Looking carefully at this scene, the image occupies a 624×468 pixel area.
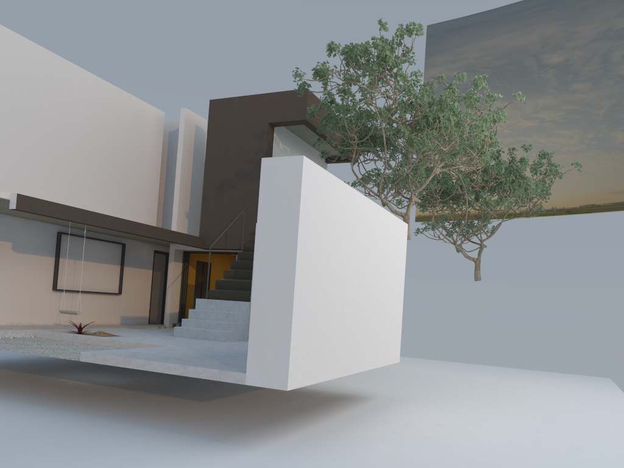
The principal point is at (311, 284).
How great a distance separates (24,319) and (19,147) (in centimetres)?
348

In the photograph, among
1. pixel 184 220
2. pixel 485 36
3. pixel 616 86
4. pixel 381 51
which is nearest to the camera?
pixel 381 51

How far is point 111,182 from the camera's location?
13.1 metres

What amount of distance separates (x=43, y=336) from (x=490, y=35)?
21221 millimetres

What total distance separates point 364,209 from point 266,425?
3060 mm

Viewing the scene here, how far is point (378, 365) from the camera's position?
8.04 m

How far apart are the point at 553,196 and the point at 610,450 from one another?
52.2 feet

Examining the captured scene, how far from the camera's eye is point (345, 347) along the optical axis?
6.76 m

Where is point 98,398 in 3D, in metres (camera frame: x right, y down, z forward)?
(-2.98, 1.59, 7.51)

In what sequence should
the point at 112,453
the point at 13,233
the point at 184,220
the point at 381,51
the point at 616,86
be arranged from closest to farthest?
the point at 112,453 → the point at 381,51 → the point at 13,233 → the point at 184,220 → the point at 616,86

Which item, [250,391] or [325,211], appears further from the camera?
[250,391]

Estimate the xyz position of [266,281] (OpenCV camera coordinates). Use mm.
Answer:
(-464, -31, 5500)

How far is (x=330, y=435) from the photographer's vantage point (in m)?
6.29

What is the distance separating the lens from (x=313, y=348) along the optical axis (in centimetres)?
585

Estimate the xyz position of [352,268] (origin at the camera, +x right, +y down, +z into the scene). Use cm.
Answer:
(52, -21, 685)

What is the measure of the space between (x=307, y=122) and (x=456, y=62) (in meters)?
13.7

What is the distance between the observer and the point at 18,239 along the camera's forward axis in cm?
1092

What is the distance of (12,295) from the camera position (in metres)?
10.9

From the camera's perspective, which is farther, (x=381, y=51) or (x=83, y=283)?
(x=83, y=283)

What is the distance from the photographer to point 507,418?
26.5 ft

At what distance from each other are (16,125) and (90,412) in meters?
7.07

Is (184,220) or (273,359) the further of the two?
(184,220)

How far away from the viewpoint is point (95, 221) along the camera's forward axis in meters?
10.2
